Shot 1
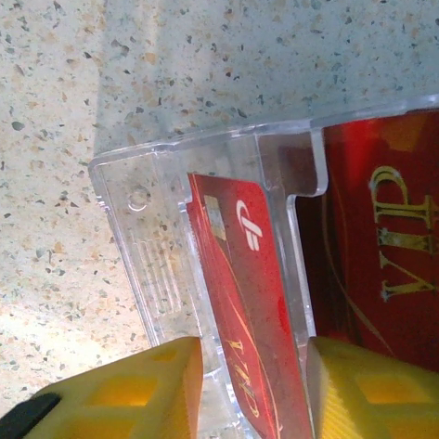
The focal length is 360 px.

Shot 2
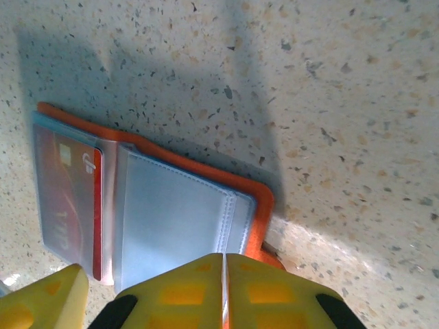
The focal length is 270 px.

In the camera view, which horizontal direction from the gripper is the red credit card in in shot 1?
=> right
